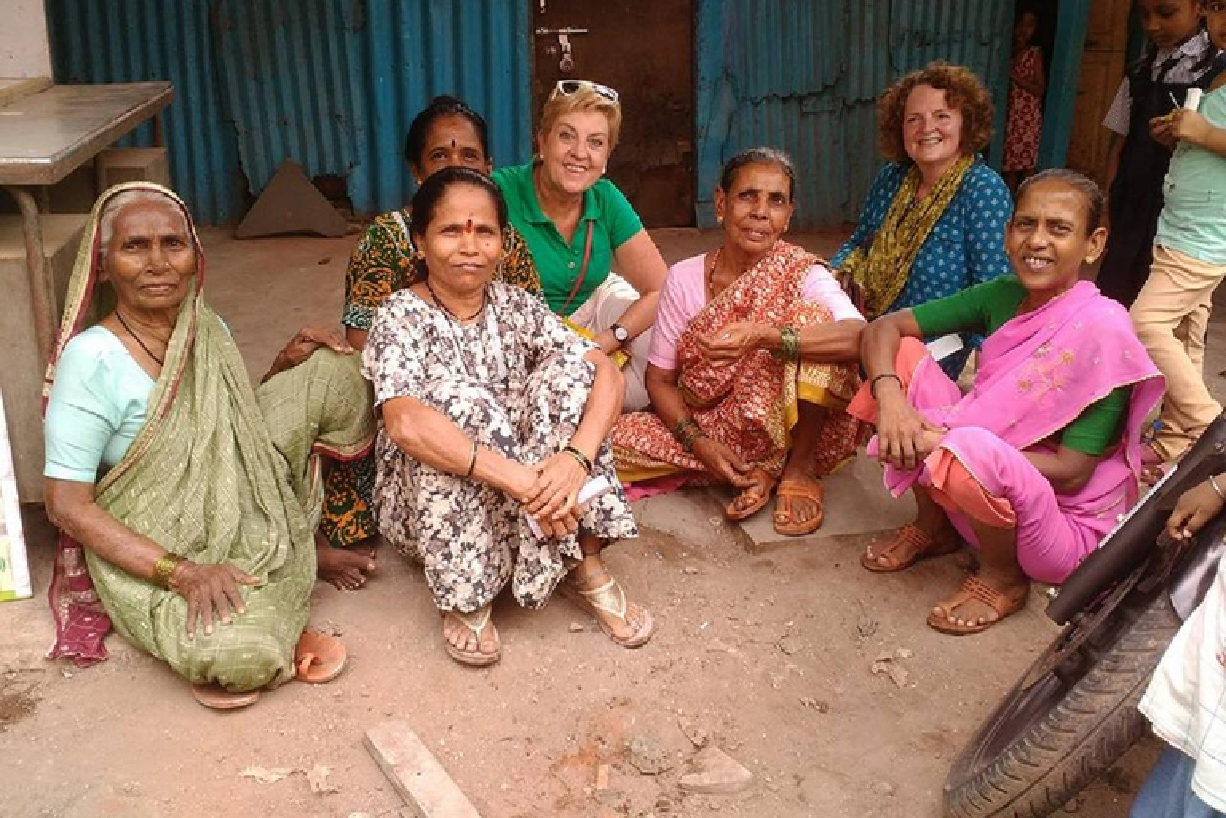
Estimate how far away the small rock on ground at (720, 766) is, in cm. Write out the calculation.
Opposite edges: (679, 777), (753, 777)
True span ≈ 17.2 cm
Span in the image = 753 − 679 = 74 px
Focal length ≈ 1130 px
Distance = focal length × true span ÷ span in the image = 1130 × 17.2 ÷ 74 = 262.6 cm
